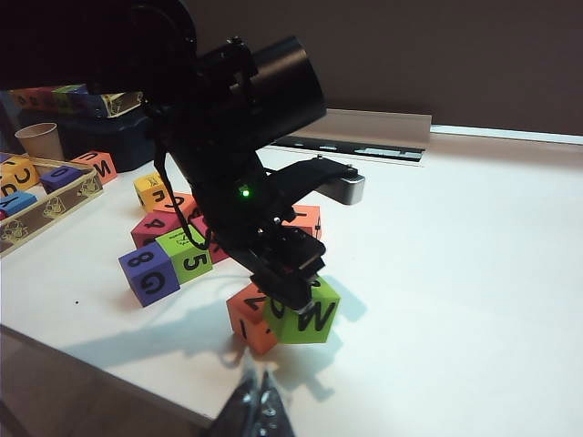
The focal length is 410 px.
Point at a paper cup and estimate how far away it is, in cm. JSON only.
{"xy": [39, 140], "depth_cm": 81.7}
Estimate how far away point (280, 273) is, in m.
0.311
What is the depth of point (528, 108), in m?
0.765
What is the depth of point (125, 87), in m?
0.254
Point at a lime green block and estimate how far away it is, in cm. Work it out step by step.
Pixel: (311, 327)
Edge pixels: (272, 329), (339, 302)
Size in the image = sqrt((339 - 272)^2 + (329 - 302)^2) = 72 px
True size ≈ 6.8 cm
Distance from the camera = focal length * true size / size in the image = 410 * 6.8 / 72 = 38.7 cm
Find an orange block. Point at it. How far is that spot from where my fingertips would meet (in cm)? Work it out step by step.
Where the fingertips would meet: at (258, 378), depth ≈ 9.6 cm
Orange block: at (246, 305), depth ≈ 43.3 cm
Forward = object depth - fingertip depth = 43.3 - 9.6 = 33.7 cm
Right of the fingertips ≈ -4.4 cm
Down from the fingertips ≈ 5.5 cm
Total distance = sqrt(forward^2 + right^2 + down^2) = sqrt(33.7^2 + (-4.4)^2 + 5.5^2) = 34.4 cm
